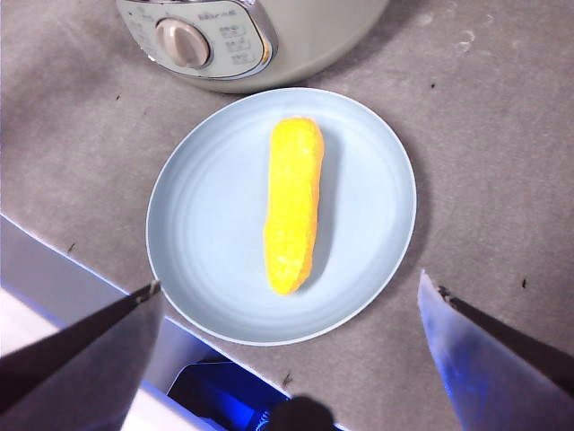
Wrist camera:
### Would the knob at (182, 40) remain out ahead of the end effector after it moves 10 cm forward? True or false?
True

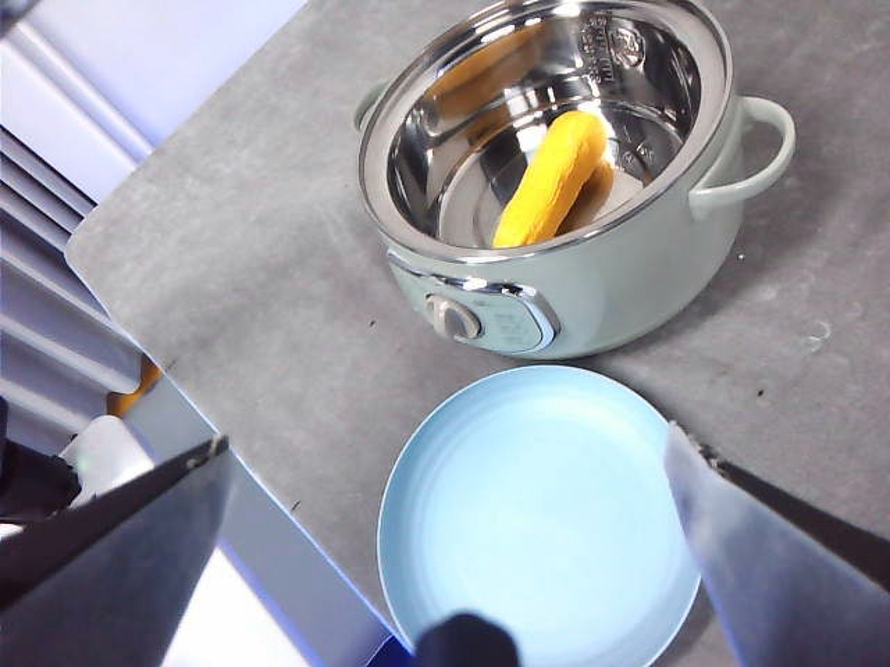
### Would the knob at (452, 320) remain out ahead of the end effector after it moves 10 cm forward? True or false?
True

